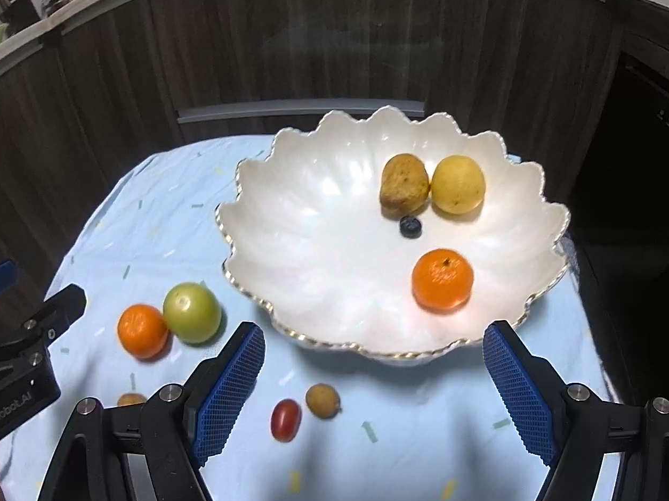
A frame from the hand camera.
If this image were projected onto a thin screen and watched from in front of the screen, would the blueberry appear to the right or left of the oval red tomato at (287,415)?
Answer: right
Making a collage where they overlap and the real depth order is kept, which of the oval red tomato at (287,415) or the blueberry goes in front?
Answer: the oval red tomato
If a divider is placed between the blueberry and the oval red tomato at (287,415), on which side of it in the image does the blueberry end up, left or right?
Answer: right
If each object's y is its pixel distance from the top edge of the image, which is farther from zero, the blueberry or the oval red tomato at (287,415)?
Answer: the oval red tomato
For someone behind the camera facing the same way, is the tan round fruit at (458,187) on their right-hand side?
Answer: yes
